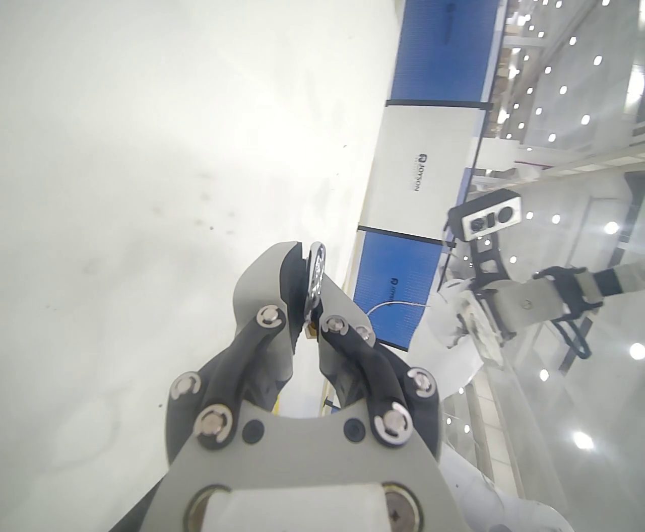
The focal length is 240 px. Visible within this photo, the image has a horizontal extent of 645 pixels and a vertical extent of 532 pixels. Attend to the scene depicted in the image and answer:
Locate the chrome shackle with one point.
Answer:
[318,262]

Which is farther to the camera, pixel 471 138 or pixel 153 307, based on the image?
pixel 471 138

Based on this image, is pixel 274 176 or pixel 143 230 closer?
pixel 143 230

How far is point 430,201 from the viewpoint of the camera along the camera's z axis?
2697 mm

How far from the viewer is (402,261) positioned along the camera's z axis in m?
2.99

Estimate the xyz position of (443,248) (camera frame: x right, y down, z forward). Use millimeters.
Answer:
(1489, -201, 2723)

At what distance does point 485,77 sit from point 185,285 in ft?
10.72

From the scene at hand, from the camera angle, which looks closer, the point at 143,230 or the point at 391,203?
the point at 143,230

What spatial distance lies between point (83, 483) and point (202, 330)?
11.6 centimetres

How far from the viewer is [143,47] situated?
10.3 centimetres

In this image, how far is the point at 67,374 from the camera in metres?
0.11

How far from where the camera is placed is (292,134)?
23.5 cm

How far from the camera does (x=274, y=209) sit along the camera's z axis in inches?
9.60

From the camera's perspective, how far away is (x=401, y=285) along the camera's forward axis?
3.05m

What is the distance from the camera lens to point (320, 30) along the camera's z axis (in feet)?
0.75

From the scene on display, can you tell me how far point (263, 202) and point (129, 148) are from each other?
0.392 feet

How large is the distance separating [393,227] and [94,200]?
3.09 meters

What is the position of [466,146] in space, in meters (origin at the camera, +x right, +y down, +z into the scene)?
(1.594, -1.234, 2.415)
